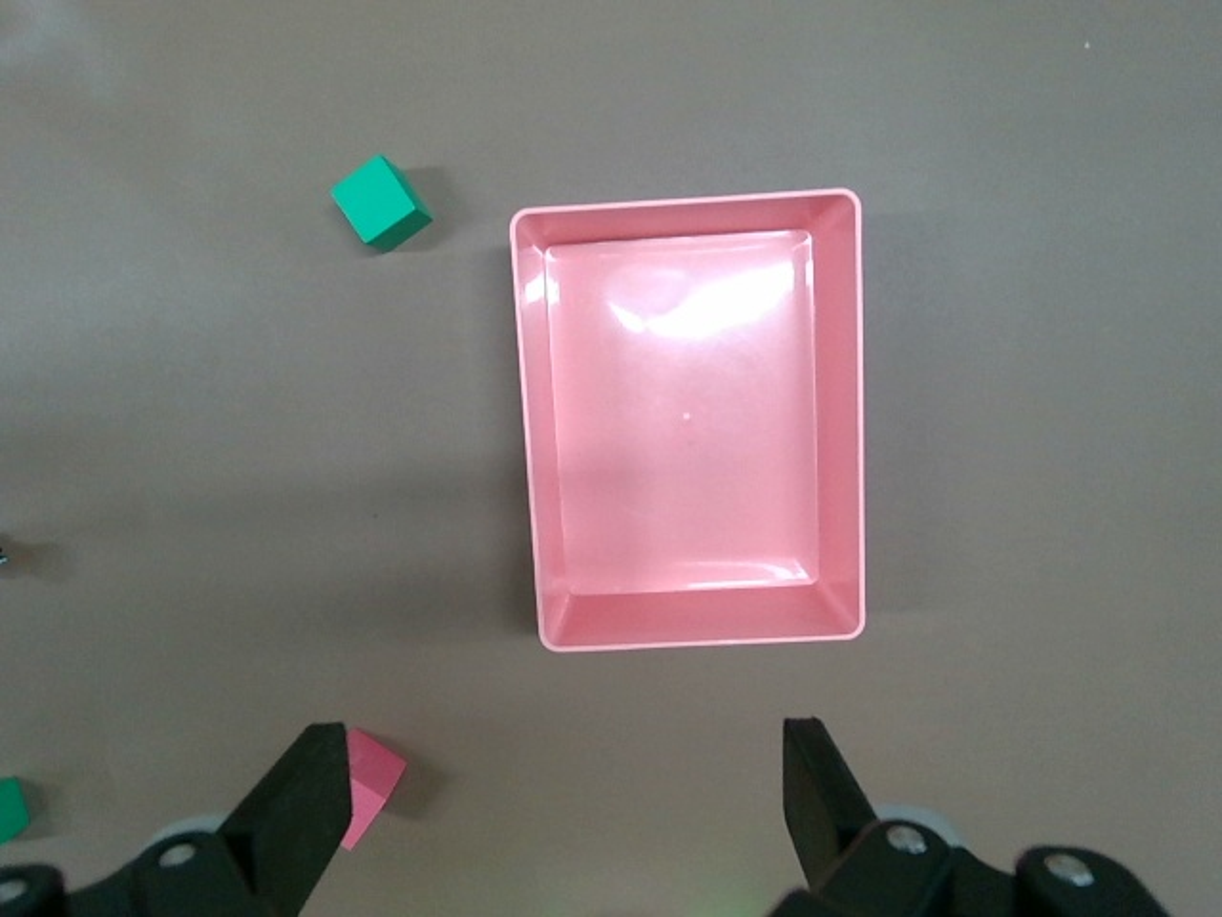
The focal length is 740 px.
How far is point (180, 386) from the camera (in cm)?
63.5
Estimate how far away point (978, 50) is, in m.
0.572
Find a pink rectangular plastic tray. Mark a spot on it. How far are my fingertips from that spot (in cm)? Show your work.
Where the fingertips would meet: at (566, 730), depth ~ 16.4 cm
Pink rectangular plastic tray: at (835, 409), depth ~ 56.9 cm
Forward = object depth - fingertip depth = 56.9 - 16.4 = 40.5 cm
Right of the fingertips ~ 18.0 cm
Down from the fingertips ~ -10.0 cm
Total distance = sqrt(forward**2 + right**2 + down**2) = sqrt(40.5**2 + 18.0**2 + (-10.0)**2) = 45.4 cm
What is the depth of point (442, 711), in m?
0.672
